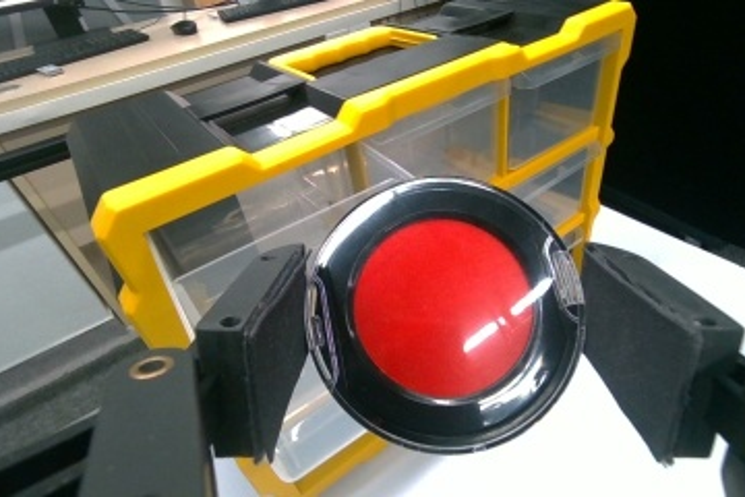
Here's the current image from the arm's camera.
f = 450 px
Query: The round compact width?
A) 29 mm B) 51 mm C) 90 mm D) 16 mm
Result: B
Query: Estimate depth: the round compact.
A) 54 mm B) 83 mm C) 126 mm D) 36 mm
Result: B
